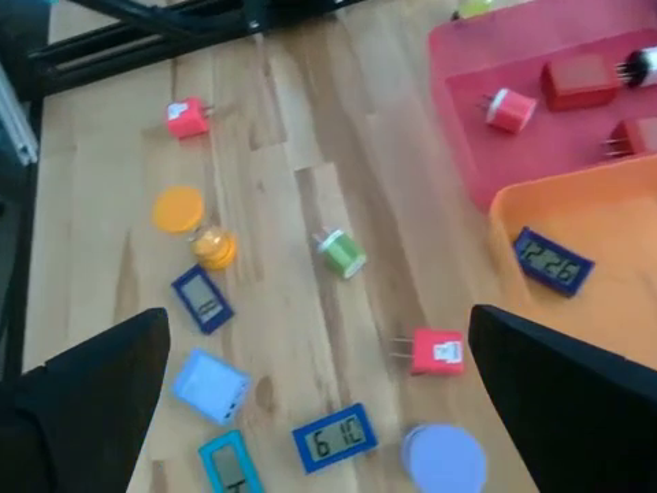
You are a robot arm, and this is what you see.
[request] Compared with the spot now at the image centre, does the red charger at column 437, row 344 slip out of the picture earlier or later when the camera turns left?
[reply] earlier
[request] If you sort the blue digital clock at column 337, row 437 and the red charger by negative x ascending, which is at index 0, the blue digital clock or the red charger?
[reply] the red charger
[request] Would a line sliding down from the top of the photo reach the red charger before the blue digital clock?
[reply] yes
